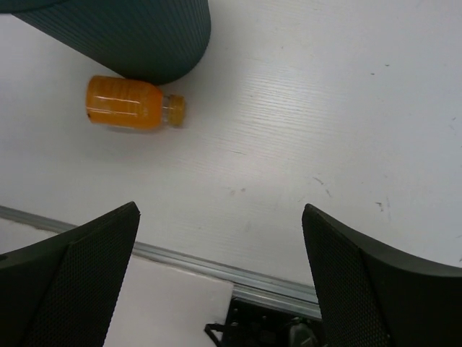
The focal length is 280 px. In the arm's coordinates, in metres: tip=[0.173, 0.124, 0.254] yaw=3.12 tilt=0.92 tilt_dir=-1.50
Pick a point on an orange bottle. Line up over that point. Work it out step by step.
Orange bottle: at (118, 101)
Spot straight below the gripper: (246, 194)
Offset right in the picture ~ -0.152 m
Offset up in the picture ~ 0.111 m
Picture right, in the arm's axes = (cos(yaw), sin(yaw)) = (cos(3.12), sin(3.12)) = (-1.000, 0.022)
Picture up, in the arm's axes = (-sin(yaw), cos(yaw)) = (-0.022, -1.000)
Move = offset right * picture right + offset up * picture up = -0.152 * (-1.000, 0.022) + 0.111 * (-0.022, -1.000) = (0.150, -0.114) m
Target = tip + move = (0.173, 0.124) + (0.150, -0.114) = (0.323, 0.010) m
Length of the move = sqrt(0.150**2 + (-0.114)**2) = 0.188 m
Lined up before moving (within 0.02 m)? 0.188 >= 0.02, so no
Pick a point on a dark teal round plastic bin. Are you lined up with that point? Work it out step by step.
Dark teal round plastic bin: at (151, 41)
Spot straight below the gripper: (246, 194)
Offset right in the picture ~ -0.085 m
Offset up in the picture ~ 0.149 m
Picture right, in the arm's axes = (cos(yaw), sin(yaw)) = (cos(3.12), sin(3.12)) = (-1.000, 0.022)
Picture up, in the arm's axes = (-sin(yaw), cos(yaw)) = (-0.022, -1.000)
Move = offset right * picture right + offset up * picture up = -0.085 * (-1.000, 0.022) + 0.149 * (-0.022, -1.000) = (0.082, -0.151) m
Target = tip + move = (0.173, 0.124) + (0.082, -0.151) = (0.255, -0.027) m
Length of the move = sqrt(0.082**2 + (-0.151)**2) = 0.172 m
Lined up (within 0.02 m)? 0.172 >= 0.02, so no
